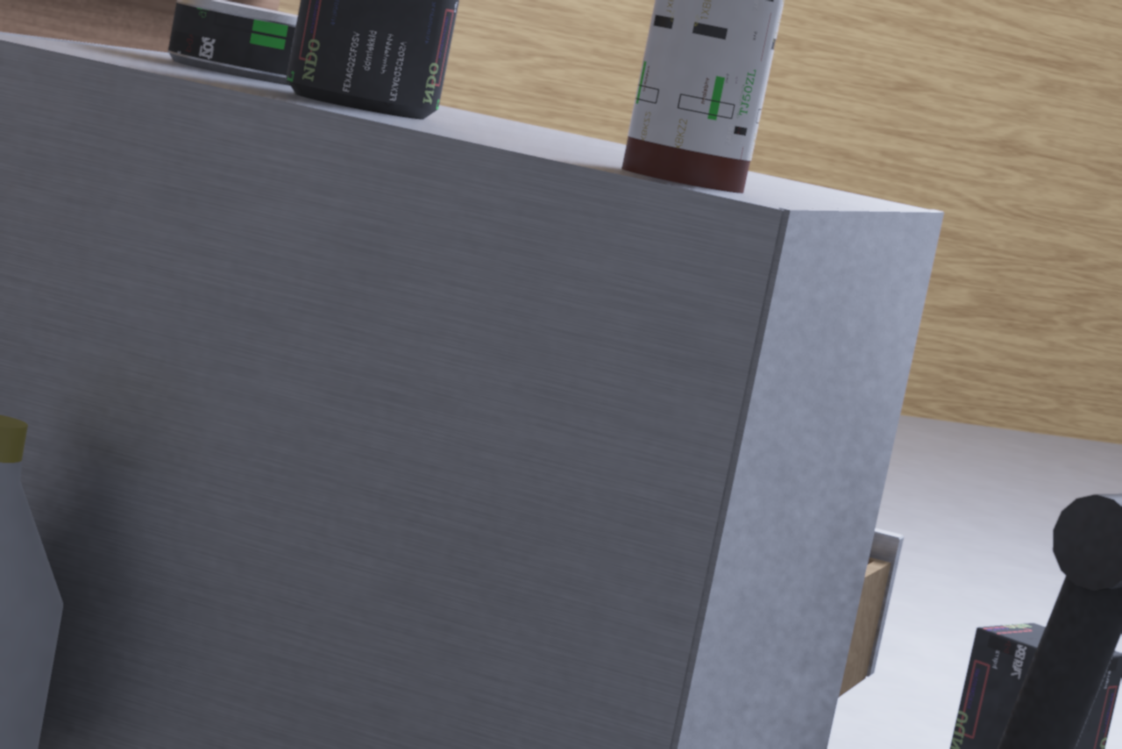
**Question:** Distance of the can near (232, 39) relative to the surface at (486, 400) (feet)? Answer in JSON.
**Answer:** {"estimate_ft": 1.0}

**Question:** Which one is less deep in the scene, the surface at (357, 349) or the surface at (988, 724)? Answer in JSON.
**Answer:** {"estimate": "surface at (357, 349)"}

**Question:** the camera and the can near (232, 39) more than 8 ft apart? Answer in JSON.
**Answer:** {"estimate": false}

**Question:** What's the range from the camera to the surface at (162, 742) (feet)? Answer in JSON.
**Answer:** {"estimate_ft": 4.0}

**Question:** Is distance camera to the surface at (110, 325) smaller than 3 ft? Answer in JSON.
**Answer:** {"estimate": false}

**Question:** How far into the scene is the surface at (127, 467), counting from the camera (feet)? Answer in JSON.
**Answer:** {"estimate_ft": 4.0}

**Question:** How far does the camera sit from the surface at (436, 405) (feet)? Answer in JSON.
**Answer:** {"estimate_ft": 3.8}

**Question:** Could you estimate how far the surface at (486, 400) is from the camera (feet)? Answer in JSON.
**Answer:** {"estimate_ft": 3.8}

